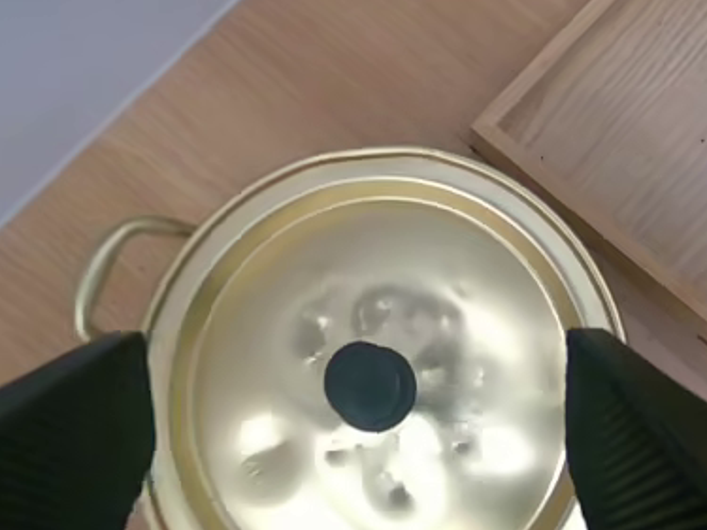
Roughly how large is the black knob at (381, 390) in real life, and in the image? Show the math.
Physical span ≈ 3.0 cm
Edge pixels: (325, 376), (415, 399)
Apparent span = sqrt((415 - 325)^2 + (399 - 376)^2) = 93 px
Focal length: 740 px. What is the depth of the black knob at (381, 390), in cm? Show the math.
Depth = focal length * physical span / apparent span = 740 * 3.0 / 93 = 23.9 cm
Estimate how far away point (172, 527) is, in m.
0.237
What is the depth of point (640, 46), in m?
0.345
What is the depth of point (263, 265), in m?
0.265
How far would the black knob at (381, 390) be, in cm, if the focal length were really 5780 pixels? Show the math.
Depth = focal length * physical span / apparent span = 5780 * 3.0 / 93 = 186.5 cm
